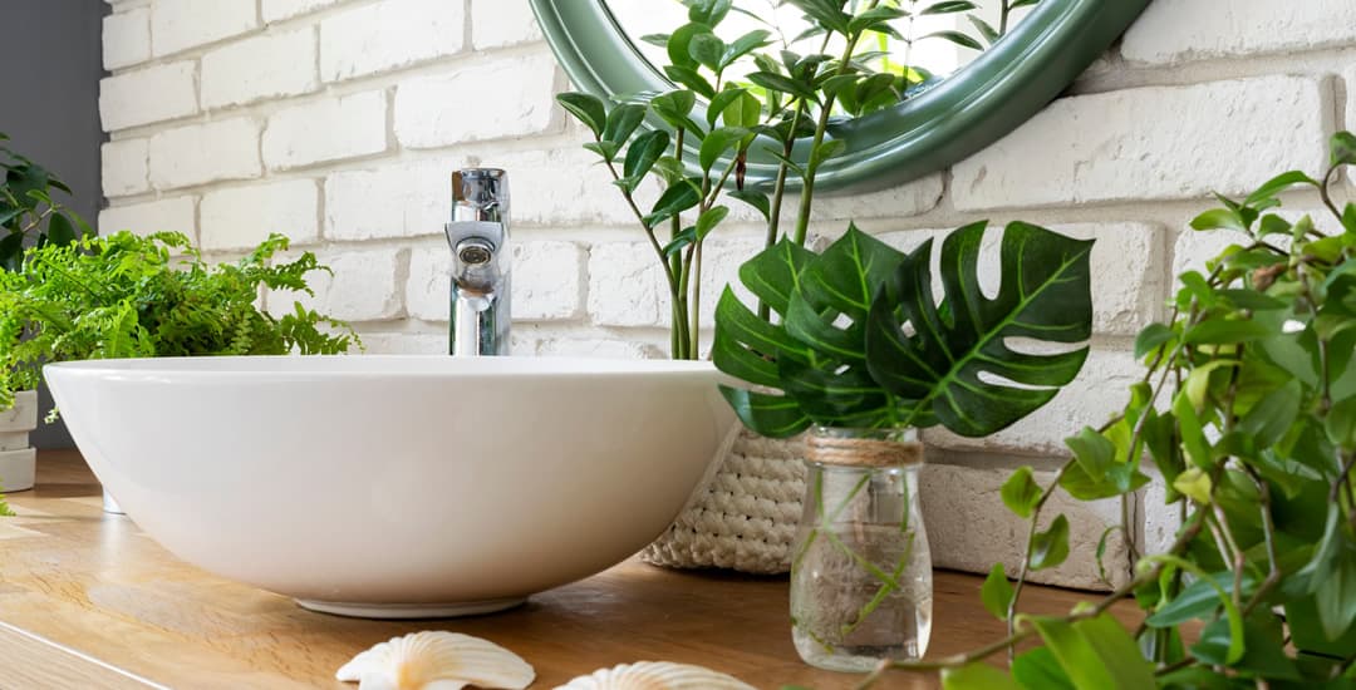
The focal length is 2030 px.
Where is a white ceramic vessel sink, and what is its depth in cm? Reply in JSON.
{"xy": [399, 471], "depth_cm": 111.7}
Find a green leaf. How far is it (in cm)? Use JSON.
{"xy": [983, 329], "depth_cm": 112.4}
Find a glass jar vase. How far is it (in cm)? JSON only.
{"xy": [861, 552], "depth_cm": 110.9}
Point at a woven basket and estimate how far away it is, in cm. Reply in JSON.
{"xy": [741, 511], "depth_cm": 138.0}
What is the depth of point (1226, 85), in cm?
129.5
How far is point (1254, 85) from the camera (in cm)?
128.1
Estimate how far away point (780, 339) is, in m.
1.151
